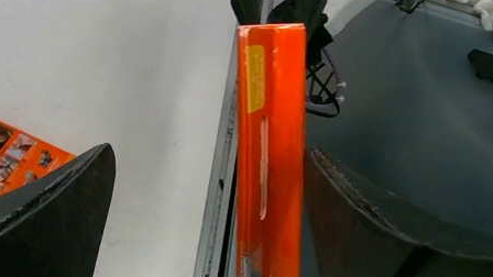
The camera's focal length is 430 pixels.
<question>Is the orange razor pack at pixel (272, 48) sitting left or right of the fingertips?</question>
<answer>right</answer>
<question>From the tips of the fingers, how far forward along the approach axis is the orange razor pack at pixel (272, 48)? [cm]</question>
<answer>2.9</answer>
